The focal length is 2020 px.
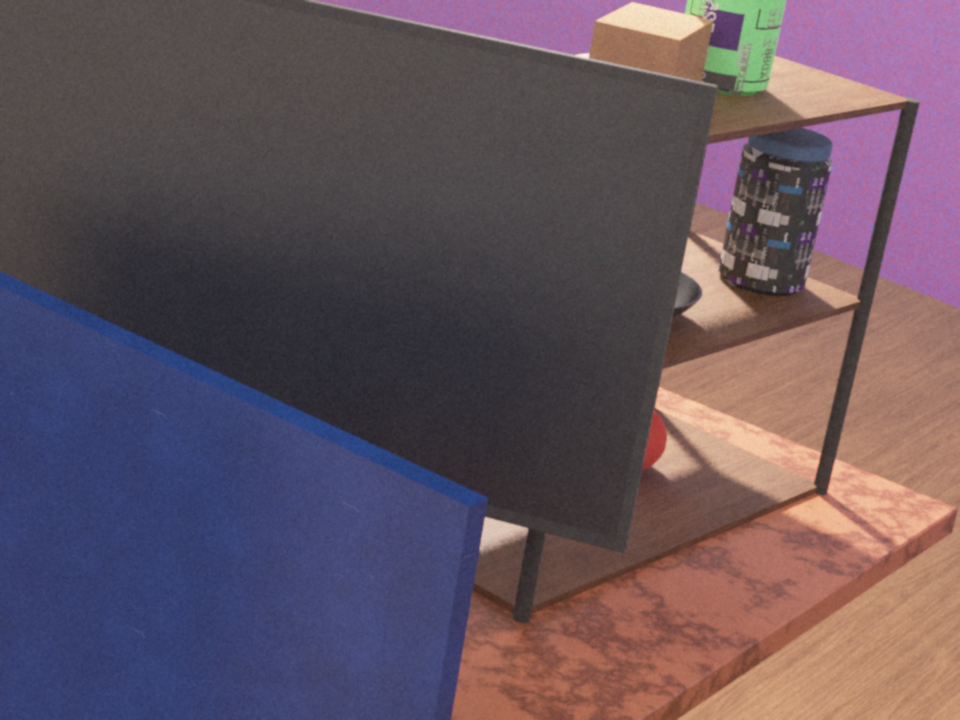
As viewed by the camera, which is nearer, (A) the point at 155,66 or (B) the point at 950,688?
(A) the point at 155,66

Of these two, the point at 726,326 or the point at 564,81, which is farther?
the point at 726,326

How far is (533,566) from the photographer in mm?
1681

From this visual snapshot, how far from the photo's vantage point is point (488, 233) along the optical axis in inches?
59.89

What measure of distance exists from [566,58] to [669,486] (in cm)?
63.7

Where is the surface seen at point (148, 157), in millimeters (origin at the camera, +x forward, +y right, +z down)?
(1576, -259, -158)

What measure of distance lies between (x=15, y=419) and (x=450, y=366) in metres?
0.331

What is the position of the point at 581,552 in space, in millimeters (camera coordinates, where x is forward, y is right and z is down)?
(1823, 92, 174)

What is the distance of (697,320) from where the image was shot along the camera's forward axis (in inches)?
72.49

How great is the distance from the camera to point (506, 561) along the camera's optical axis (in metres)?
1.785

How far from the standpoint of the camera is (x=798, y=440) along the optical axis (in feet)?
13.638

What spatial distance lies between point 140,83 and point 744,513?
0.745 meters

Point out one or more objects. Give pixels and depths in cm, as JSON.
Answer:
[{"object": "jar", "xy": [776, 211], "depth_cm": 190.0}]

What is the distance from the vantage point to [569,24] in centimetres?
588.2

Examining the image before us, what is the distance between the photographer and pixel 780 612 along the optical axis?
178.9cm

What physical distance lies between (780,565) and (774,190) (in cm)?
35.0

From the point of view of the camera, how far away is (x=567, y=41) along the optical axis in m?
5.898

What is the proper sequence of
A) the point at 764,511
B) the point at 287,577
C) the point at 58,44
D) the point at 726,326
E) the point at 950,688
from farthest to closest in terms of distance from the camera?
the point at 950,688, the point at 764,511, the point at 726,326, the point at 58,44, the point at 287,577
